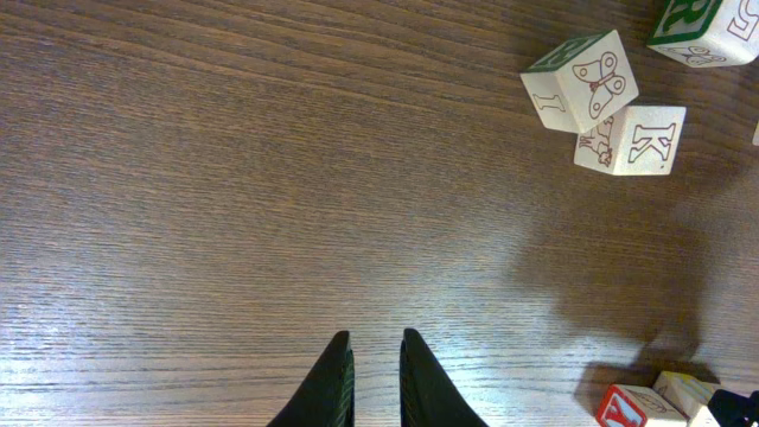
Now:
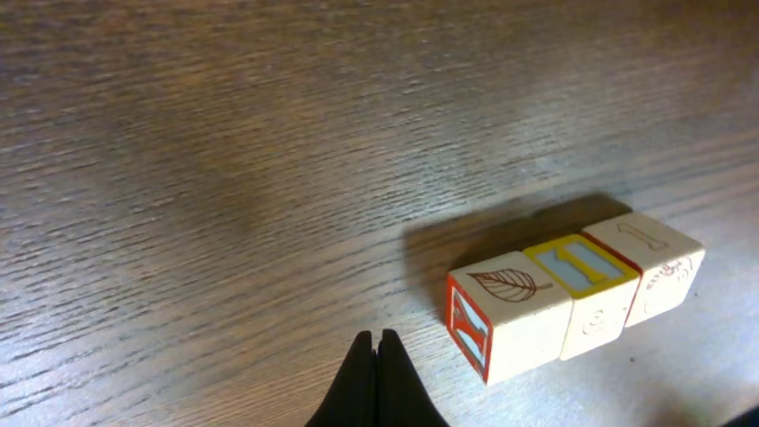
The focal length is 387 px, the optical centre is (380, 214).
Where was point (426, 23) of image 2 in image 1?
[552, 265]
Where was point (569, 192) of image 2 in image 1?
[601, 362]
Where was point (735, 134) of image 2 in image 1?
[710, 359]
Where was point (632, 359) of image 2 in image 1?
out of view
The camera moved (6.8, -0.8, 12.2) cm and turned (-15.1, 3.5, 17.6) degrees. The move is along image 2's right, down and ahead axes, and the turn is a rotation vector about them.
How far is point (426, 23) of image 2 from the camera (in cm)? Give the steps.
In image 1: (552, 265)
Lens distortion: small
Corrected for the turn = (552, 265) rotated by (15.1, -3.5, -17.6) degrees = (519, 113)
Shift in x = 519 - 426 = 93 px
Pixels from centre = 519 - 380 = 139 px
Depth = (focal length * move right - pixels from centre * move ahead) / shift = (387 * 6.8 - 139 * 12.2) / 93 = (2631.6 - 1695.8) / 93 = 935.8 / 93 = 10.1 cm
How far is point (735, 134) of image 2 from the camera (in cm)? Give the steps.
In image 1: (710, 359)
Lens distortion: small
Corrected for the turn = (710, 359) rotated by (15.1, -3.5, -17.6) degrees = (674, 155)
Shift in x = 674 - 735 = -61 px
Pixels from centre = 674 - 380 = 294 px
Depth = (focal length * move right - pixels from centre * move ahead) / shift = (387 * 6.8 - 294 * 12.2) / (-61) = (2631.6 - 3586.8) / (-61) = -955.2 / (-61) = 15.7 cm
